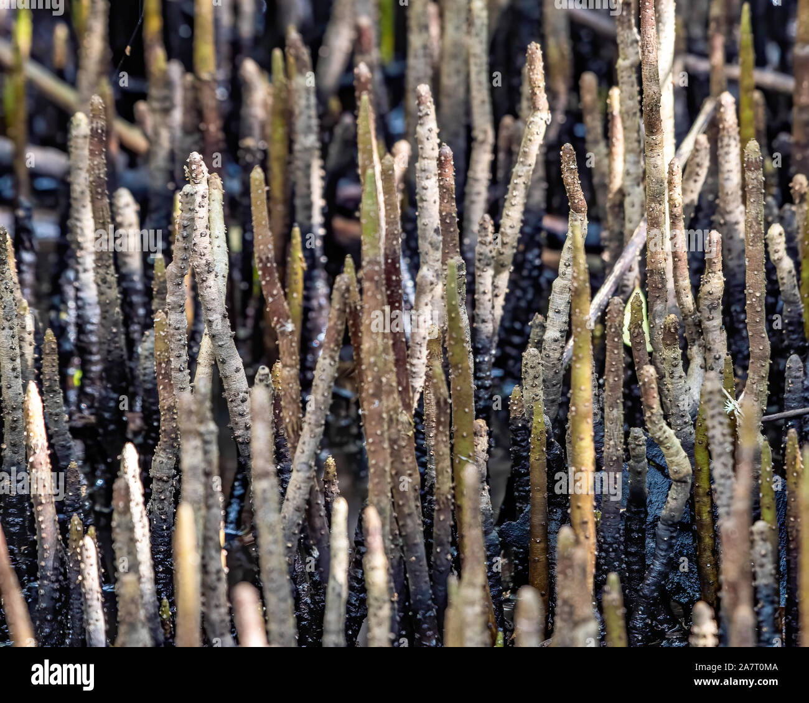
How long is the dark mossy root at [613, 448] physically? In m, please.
I'd say 0.116m.
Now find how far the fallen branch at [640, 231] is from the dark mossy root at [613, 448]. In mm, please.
Roughly 157mm in a straight line.
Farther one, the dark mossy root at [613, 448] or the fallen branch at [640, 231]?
Farther: the fallen branch
